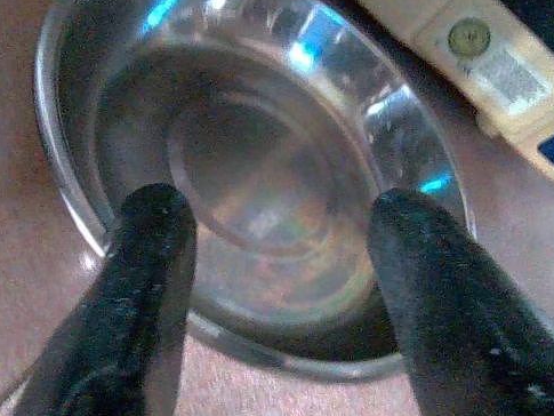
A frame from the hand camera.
Q: what is the distance from camera to the point at (542,220) minus the distance to the point at (255,360)
A: Around 140 millimeters
Q: How far does the point at (424,184) lie from the point of view of this shot?
A: Around 195 millimeters
Q: Please identify which of the point at (111,145) and the point at (537,48) is nearest the camera.
A: The point at (111,145)
